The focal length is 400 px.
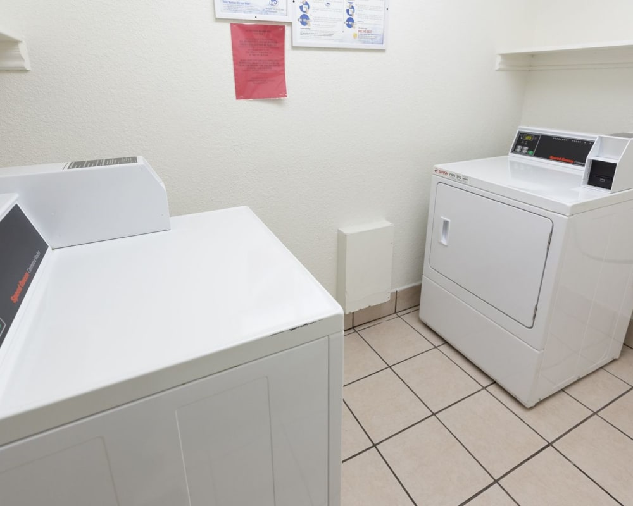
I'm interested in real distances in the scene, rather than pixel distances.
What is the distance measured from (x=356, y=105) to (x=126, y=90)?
0.93 metres

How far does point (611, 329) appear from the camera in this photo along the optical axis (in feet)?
5.84

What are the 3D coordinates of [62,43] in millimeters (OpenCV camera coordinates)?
(-792, -656, 1240)

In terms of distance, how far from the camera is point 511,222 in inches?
60.1

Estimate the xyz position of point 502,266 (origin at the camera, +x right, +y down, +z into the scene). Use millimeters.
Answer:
(754, 55, 1606)

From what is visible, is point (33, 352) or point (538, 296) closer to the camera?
point (33, 352)

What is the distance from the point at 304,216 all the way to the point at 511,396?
120 centimetres

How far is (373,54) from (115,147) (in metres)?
1.13

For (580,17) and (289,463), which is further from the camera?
(580,17)

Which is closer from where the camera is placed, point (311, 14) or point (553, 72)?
point (311, 14)

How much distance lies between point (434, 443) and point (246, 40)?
1.67 meters

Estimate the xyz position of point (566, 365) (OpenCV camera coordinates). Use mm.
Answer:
(1050, 472, 1669)

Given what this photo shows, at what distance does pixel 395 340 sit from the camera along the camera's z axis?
2090mm

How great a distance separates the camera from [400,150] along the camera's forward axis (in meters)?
1.97

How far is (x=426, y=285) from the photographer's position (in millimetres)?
2090

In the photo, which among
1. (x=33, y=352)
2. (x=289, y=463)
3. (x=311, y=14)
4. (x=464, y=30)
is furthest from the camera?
(x=464, y=30)

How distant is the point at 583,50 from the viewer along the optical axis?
186cm

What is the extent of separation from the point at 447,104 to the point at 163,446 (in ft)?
6.37

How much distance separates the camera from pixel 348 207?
6.37ft

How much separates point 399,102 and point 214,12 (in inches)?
35.3

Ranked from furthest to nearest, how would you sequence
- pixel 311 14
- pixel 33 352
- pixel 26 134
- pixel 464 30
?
pixel 464 30, pixel 311 14, pixel 26 134, pixel 33 352

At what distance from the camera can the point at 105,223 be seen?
1081 millimetres

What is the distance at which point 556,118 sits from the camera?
2.13 metres
